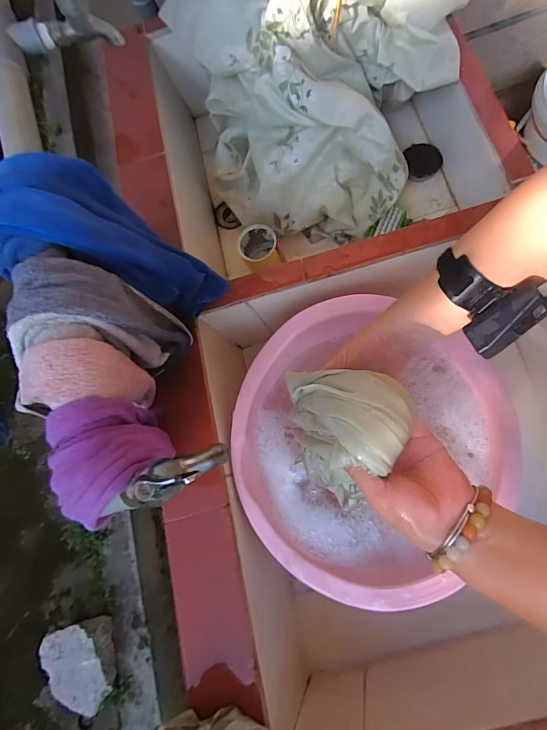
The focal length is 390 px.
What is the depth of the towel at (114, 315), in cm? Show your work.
Endpoints: (6, 325), (192, 335)
Physical size ≈ 18.6 cm
Size in the image = √((192 − 6)² + (335 − 325)²) = 186 px
Depth = focal length × physical size ÷ size in the image = 390 × 18.6 ÷ 186 = 39.0 cm
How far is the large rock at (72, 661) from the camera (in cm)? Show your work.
Endpoints: (89, 619), (89, 720)
Physical size ≈ 28.1 cm
Size in the image = 720 − 619 = 101 px
Depth = focal length × physical size ÷ size in the image = 390 × 28.1 ÷ 101 = 108.5 cm
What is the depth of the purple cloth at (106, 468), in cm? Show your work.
Endpoints: (94, 397), (94, 531)
Physical size ≈ 11.7 cm
Size in the image = 531 − 397 = 134 px
Depth = focal length × physical size ÷ size in the image = 390 × 11.7 ÷ 134 = 34.1 cm
